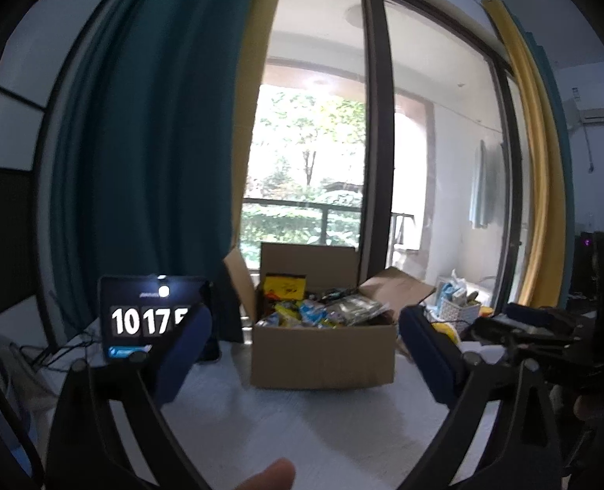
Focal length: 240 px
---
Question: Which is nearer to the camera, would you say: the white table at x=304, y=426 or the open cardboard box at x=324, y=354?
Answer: The white table.

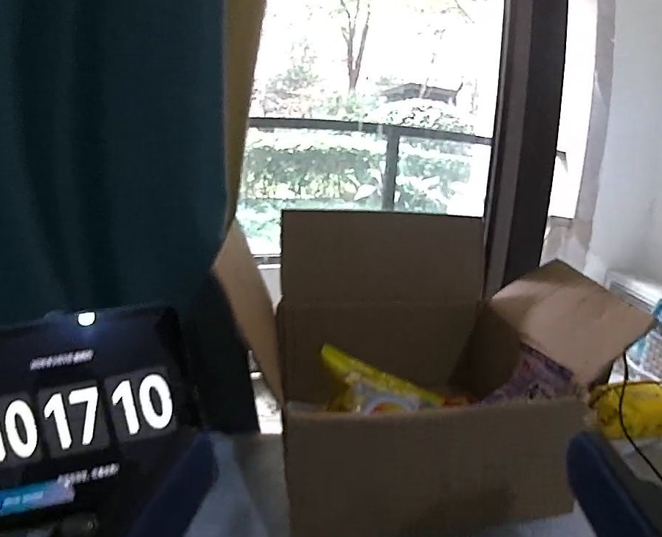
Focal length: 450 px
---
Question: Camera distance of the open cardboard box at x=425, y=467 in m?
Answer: 0.317 m.

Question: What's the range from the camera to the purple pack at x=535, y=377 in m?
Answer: 0.432 m.

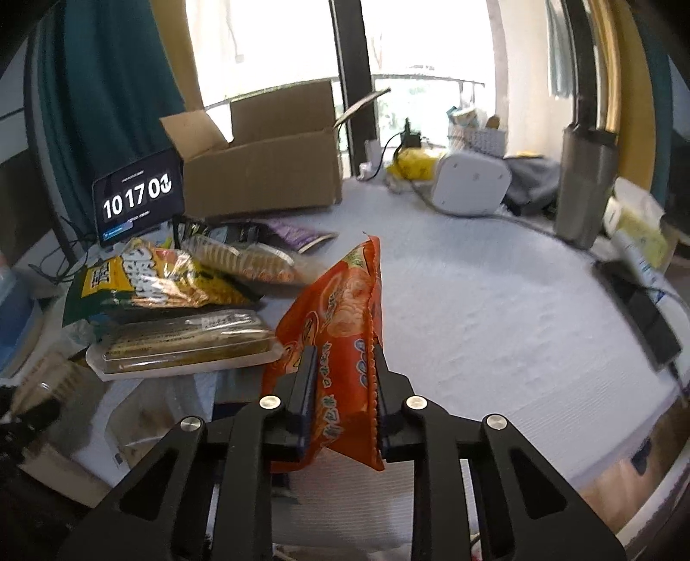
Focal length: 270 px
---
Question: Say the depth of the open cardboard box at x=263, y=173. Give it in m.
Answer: 0.377 m.

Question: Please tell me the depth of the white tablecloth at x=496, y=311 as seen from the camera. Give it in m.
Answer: 0.207 m.

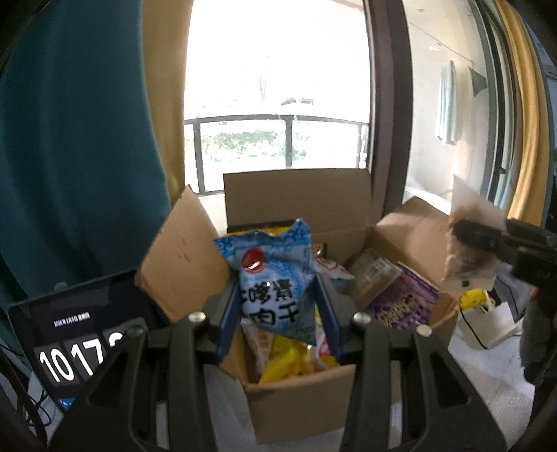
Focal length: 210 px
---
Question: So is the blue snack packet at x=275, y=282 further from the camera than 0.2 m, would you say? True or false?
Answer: False.

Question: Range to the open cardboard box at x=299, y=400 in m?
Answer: 0.133 m.

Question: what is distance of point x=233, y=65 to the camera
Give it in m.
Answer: 1.344 m.

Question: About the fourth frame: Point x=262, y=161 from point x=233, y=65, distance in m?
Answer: 0.881 m.

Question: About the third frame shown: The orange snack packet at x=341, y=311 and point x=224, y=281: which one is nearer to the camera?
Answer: The orange snack packet at x=341, y=311.

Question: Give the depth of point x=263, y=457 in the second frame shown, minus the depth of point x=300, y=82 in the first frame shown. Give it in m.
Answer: -0.243 m.

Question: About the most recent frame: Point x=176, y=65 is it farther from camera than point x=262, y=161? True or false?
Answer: False.

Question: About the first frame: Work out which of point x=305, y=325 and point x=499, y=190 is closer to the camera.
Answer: Point x=305, y=325.

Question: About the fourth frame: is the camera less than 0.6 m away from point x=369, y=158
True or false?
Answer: True.

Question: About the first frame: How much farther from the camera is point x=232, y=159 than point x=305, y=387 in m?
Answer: 0.076 m.

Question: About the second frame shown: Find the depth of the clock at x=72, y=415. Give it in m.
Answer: 0.335 m.

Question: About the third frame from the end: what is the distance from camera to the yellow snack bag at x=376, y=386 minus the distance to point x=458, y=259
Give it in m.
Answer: -0.183 m.

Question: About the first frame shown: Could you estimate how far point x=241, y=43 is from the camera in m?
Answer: 0.353 m.

